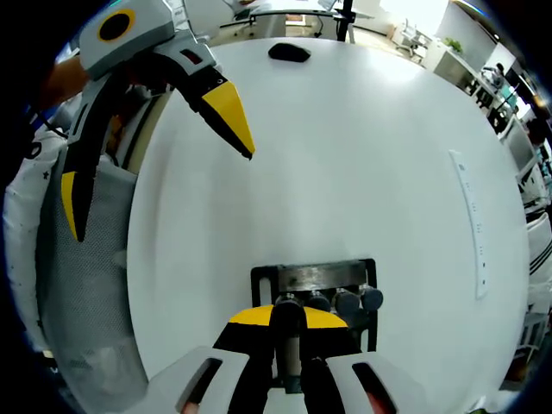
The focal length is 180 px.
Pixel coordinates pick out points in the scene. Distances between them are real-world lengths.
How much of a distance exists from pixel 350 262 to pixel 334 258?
0.140ft

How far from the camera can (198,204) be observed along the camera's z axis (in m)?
0.208

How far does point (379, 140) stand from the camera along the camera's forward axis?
234mm

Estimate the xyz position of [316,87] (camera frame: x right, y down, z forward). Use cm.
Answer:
(5.8, -24.1, 26.3)

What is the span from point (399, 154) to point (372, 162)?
6.1cm

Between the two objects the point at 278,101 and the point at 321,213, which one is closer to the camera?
the point at 321,213

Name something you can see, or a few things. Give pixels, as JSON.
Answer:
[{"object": "stopper", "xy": [288, 314]}]

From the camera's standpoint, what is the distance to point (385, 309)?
0.177 metres

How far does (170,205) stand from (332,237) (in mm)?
208

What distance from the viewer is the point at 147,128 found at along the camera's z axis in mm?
1112

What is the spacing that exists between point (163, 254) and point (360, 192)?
260mm

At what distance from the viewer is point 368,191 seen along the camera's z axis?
0.212 metres

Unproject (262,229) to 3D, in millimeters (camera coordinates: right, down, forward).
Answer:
(-24, 10, 200)

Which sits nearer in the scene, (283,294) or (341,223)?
(283,294)

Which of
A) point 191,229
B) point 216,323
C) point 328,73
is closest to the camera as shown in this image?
point 216,323

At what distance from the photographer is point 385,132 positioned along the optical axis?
23.8cm

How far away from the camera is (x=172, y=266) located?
0.189 m

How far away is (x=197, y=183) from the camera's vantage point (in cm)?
21.5
